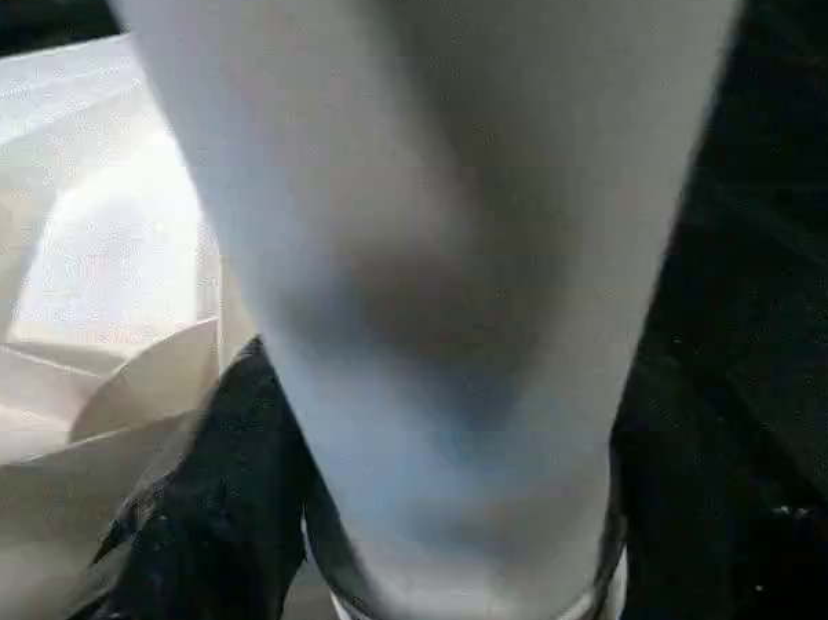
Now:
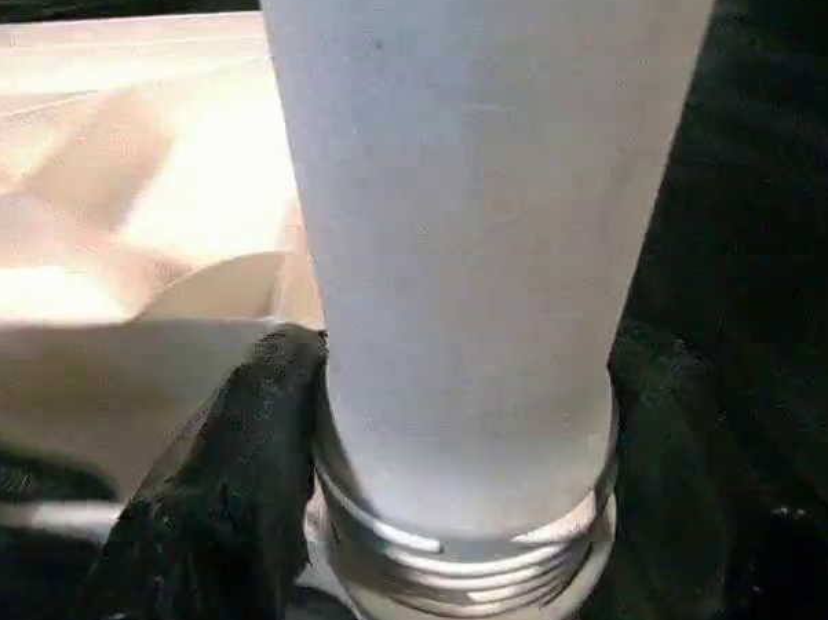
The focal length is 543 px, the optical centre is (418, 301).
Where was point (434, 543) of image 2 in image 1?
out of view
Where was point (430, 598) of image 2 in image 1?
out of view
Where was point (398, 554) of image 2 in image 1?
out of view
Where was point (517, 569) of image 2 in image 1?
out of view
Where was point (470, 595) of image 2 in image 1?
out of view
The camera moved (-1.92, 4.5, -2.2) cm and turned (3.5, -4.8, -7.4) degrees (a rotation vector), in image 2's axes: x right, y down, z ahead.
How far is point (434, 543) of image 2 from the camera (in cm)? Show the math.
Match in image 1: out of view, so can't triangulate
Estimated depth ≈ 7.7 cm
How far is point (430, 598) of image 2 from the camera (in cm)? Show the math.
Match in image 1: out of view, so can't triangulate
Estimated depth ≈ 8.3 cm
